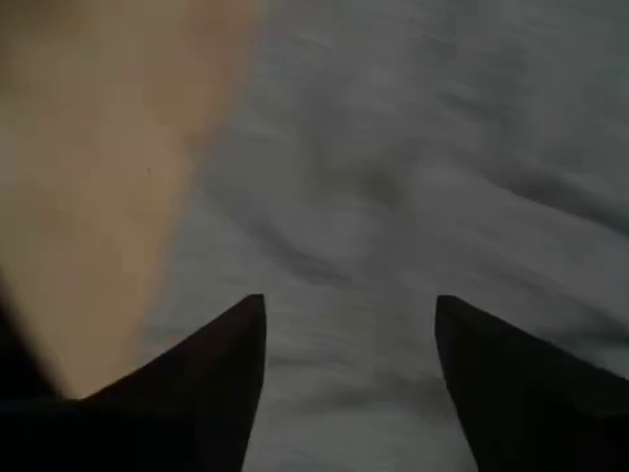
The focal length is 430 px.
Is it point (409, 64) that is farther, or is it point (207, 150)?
point (207, 150)

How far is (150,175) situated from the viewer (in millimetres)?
202

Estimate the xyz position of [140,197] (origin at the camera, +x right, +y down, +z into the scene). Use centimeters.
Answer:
(-8.4, -1.9, 20.6)

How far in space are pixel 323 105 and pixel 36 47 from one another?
162 mm

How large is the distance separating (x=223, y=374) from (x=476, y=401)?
50 mm

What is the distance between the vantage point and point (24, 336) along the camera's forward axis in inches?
9.65

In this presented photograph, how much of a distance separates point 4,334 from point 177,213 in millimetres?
143

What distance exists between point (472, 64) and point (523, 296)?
83 millimetres

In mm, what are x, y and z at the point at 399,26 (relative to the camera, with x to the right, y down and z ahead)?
(31, -76, 155)

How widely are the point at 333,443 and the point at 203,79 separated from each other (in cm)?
16.9

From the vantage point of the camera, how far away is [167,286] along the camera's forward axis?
0.204 metres

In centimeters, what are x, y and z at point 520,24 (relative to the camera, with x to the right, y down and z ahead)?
(6.9, -7.1, 14.1)

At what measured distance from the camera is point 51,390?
0.242 metres

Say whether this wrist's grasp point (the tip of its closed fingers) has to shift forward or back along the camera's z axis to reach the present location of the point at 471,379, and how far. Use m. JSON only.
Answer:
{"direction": "back", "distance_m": 0.023}

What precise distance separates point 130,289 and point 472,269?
162 mm

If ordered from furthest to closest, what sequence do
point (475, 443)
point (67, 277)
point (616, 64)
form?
point (67, 277)
point (616, 64)
point (475, 443)

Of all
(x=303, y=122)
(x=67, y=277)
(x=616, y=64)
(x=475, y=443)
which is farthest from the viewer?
(x=67, y=277)

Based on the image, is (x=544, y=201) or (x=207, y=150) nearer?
(x=544, y=201)

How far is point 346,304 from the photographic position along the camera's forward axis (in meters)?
0.174

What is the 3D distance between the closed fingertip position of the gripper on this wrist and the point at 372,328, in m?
0.066

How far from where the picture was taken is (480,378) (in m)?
0.083

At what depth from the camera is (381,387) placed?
172 mm

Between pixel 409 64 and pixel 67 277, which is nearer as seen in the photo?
pixel 409 64

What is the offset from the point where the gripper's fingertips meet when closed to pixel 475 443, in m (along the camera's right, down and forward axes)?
(0.022, 0.023, -0.023)

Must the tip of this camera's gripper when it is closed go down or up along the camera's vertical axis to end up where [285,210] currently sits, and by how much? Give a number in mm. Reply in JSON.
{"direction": "up", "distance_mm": 30}

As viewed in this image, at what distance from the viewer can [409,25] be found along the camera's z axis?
15.4 centimetres

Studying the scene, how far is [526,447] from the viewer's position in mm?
69
